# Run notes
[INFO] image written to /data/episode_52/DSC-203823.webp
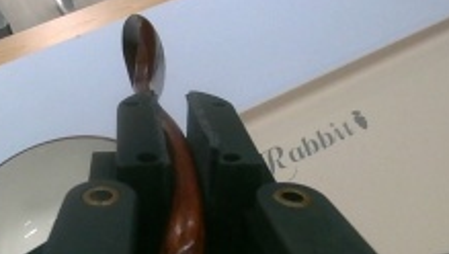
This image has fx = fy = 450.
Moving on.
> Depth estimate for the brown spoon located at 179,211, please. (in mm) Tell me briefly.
Close to 85 mm.
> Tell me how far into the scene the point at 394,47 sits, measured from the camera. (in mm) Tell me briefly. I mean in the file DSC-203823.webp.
Close to 414 mm.
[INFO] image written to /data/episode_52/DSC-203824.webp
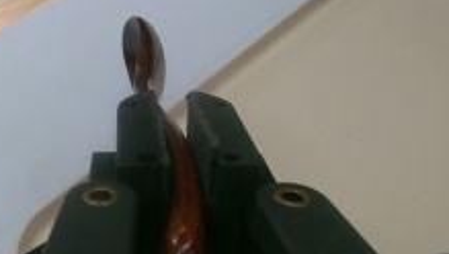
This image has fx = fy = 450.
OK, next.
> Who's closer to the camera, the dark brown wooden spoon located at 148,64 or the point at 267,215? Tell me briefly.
Going with the point at 267,215.
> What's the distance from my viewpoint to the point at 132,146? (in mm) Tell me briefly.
89 mm.
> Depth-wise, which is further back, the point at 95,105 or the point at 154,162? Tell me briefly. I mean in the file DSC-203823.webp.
That would be the point at 95,105.
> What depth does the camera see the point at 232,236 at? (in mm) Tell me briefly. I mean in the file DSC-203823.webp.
Looks like 87 mm.
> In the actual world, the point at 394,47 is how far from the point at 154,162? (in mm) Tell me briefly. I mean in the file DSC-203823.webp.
I'd say 373 mm.
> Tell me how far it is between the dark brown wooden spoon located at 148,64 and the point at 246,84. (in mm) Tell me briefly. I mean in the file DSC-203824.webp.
roughly 171 mm
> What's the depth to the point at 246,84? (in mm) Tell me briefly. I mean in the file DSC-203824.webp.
Looks like 327 mm.
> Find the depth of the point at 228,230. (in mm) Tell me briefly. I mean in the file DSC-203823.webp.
87 mm, roughly.
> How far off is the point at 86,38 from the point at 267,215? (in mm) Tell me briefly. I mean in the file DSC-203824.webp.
351 mm or so.
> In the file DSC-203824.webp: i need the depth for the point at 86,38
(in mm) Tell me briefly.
The depth is 387 mm.
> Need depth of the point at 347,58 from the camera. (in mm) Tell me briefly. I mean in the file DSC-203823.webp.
It's 422 mm away.
